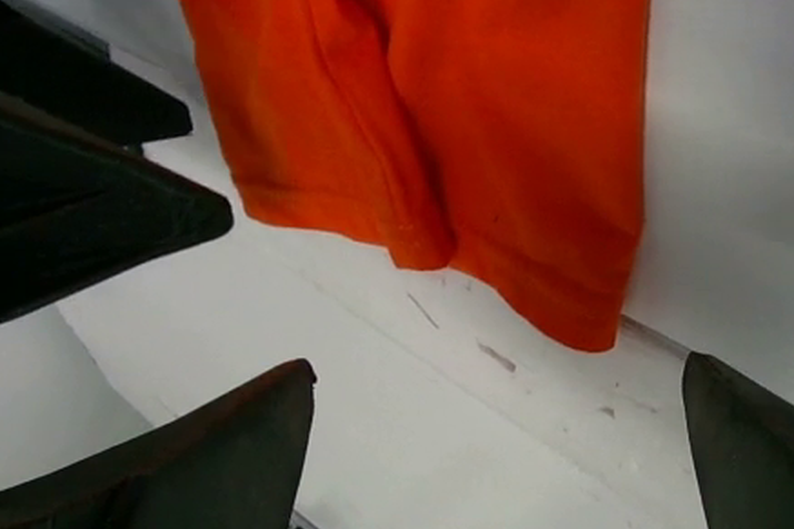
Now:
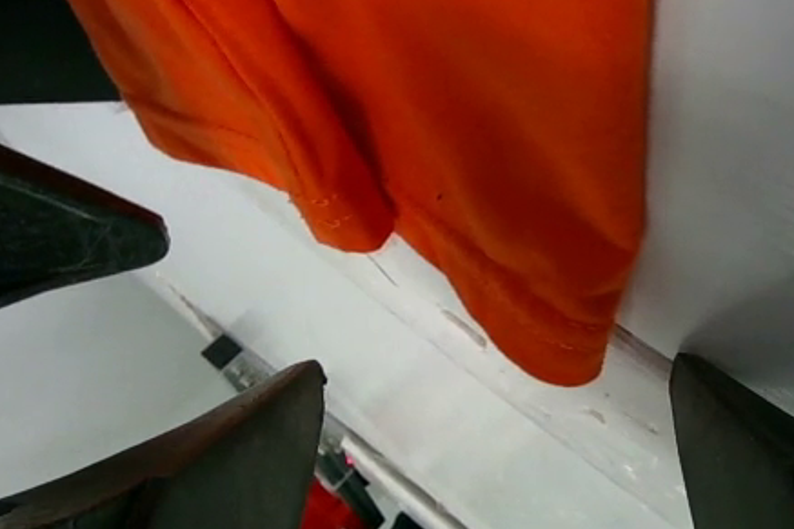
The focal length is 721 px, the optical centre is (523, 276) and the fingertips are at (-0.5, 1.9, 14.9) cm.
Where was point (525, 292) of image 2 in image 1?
[557, 279]
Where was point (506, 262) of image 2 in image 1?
[543, 260]
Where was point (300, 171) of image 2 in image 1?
[395, 200]
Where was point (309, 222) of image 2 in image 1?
[394, 246]
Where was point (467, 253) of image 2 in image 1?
[513, 260]
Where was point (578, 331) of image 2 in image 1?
[597, 301]
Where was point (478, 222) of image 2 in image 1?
[525, 230]
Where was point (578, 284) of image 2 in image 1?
[597, 265]
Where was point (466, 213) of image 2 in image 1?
[516, 224]
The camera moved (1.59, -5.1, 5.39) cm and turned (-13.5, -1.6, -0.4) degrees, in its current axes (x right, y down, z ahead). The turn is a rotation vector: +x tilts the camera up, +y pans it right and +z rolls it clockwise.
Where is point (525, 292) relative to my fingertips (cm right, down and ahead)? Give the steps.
Same point in image 1: (557, 279)
Lens distortion: small
Corrected for the turn = (557, 279) rotated by (13.5, 1.6, 0.4) degrees = (579, 106)
Disparity in y = 106 - 292 = -186 px
Pixels from centre = 106 - 276 = -170 px
Depth = (focal length * move down - pixels from centre * move ahead) / disparity = (721 * (-5.1) - (-170) * 5.39) / (-186) = (-3677.1 - (-916.3)) / (-186) = -2760.8 / (-186) = 14.8 cm
Right of the camera = (x - centre x) * depth / focal length = (525 - 523) * 14.8 / 721 = 0.0 cm
Down from the camera = (y - centre y) * depth / focal length = (292 - 276) * 14.8 / 721 = 0.3 cm
From the fingertips = (right, down, depth) - fingertips = (0.0, 0.3, 14.8) - (-0.5, 1.9, 14.9) = (0.5, -1.6, -0.1) cm
Between the fingers? maybe
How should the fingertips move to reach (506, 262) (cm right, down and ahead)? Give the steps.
Same point in image 1: (543, 260)
Lens distortion: small
Corrected for the turn = (543, 260) rotated by (13.5, 1.6, 0.4) degrees = (565, 86)
Disparity in y = 86 - 262 = -176 px
Pixels from centre = 86 - 276 = -190 px
Depth = (focal length * move down - pixels from centre * move ahead) / disparity = (721 * (-5.1) - (-190) * 5.39) / (-176) = (-3677.1 - (-1024.1)) / (-176) = -2653 / (-176) = 15.1 cm
Right of the camera = (x - centre x) * depth / focal length = (506 - 523) * 15.1 / 721 = -0.4 cm
Down from the camera = (y - centre y) * depth / focal length = (262 - 276) * 15.1 / 721 = -0.3 cm
From the fingertips = (right, down, depth) - fingertips = (-0.4, -0.3, 15.1) - (-0.5, 1.9, 14.9) = (0.1, -2.2, 0.2) cm
Between the fingers? no
